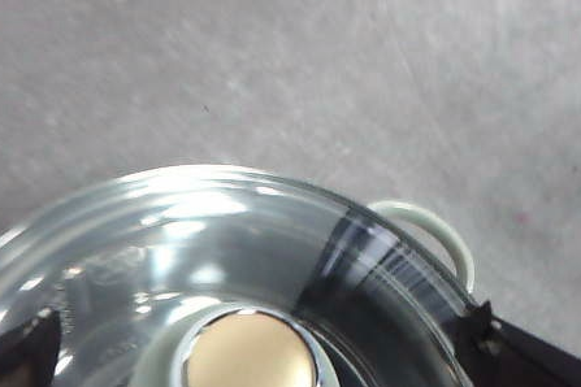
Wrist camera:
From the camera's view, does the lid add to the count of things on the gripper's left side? yes
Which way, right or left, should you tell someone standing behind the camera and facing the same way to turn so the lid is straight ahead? left
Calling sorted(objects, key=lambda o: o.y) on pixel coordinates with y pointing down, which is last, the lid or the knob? the knob
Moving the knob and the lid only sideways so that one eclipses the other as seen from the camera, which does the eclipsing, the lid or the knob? the knob
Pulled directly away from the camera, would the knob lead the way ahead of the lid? no
